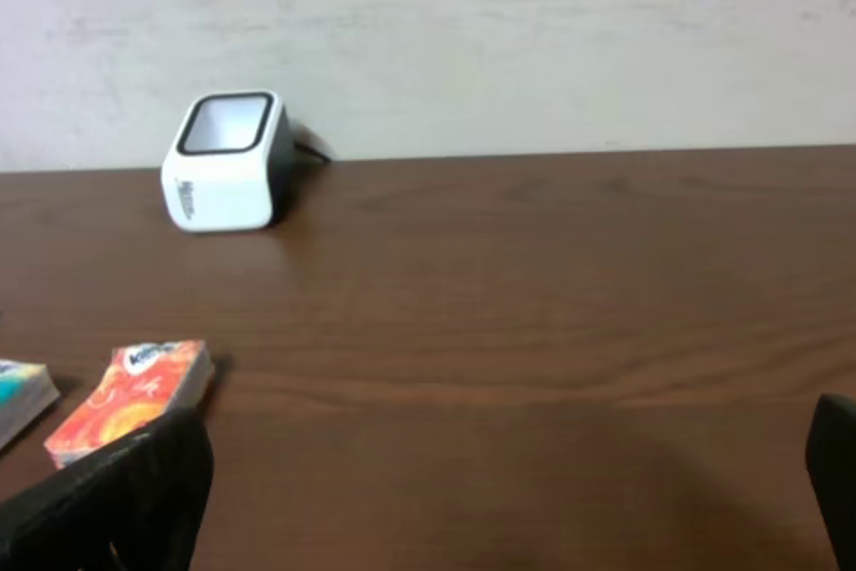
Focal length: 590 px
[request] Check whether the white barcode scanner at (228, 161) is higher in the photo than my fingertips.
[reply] yes
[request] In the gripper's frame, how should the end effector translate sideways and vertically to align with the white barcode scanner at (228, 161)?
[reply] left: 222 mm; down: 65 mm
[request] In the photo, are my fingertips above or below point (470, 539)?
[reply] above
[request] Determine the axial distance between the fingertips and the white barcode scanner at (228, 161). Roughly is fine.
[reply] 385 mm
